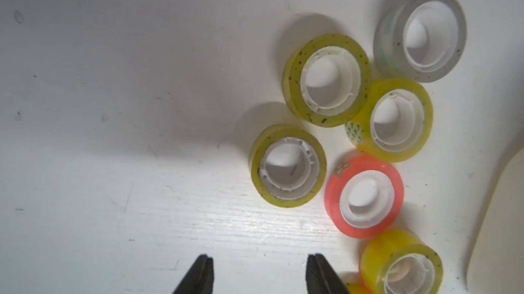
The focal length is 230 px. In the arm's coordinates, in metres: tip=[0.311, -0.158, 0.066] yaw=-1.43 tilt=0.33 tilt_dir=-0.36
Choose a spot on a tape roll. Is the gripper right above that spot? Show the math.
Tape roll: pixel (322, 112)
Spot straight below the gripper: (249, 201)
Offset right in the picture ≈ 0.042 m
Offset up in the picture ≈ 0.056 m
Picture right, in the arm's axes = (cos(yaw), sin(yaw)) = (cos(-1.43), sin(-1.43)) = (0.140, -0.990)
Picture up, in the arm's axes = (-sin(yaw), cos(yaw)) = (0.990, 0.140)
Move = offset right × picture right + offset up × picture up = 0.042 × (0.140, -0.990) + 0.056 × (0.990, 0.140) = (0.061, -0.034) m
New position = tip + move = (0.311, -0.158) + (0.061, -0.034) = (0.372, -0.192) m
Length of the move = √(0.061² + (-0.034)²) = 0.070 m
Lined up (within 0.02 m)? 0.070 ≥ 0.02, so no
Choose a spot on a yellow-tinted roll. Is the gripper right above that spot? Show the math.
Yellow-tinted roll: pixel (393, 139)
Spot straight below the gripper: (249, 201)
Offset right in the picture ≈ 0.095 m
Offset up in the picture ≈ 0.038 m
Picture right, in the arm's axes = (cos(yaw), sin(yaw)) = (cos(-1.43), sin(-1.43)) = (0.140, -0.990)
Picture up, in the arm's axes = (-sin(yaw), cos(yaw)) = (0.990, 0.140)
Move = offset right × picture right + offset up × picture up = 0.095 × (0.140, -0.990) + 0.038 × (0.990, 0.140) = (0.051, -0.089) m
New position = tip + move = (0.311, -0.158) + (0.051, -0.089) = (0.362, -0.247) m
Length of the move = √(0.051² + (-0.089)²) = 0.103 m
Lined up (within 0.02 m)? 0.103 ≥ 0.02, so no
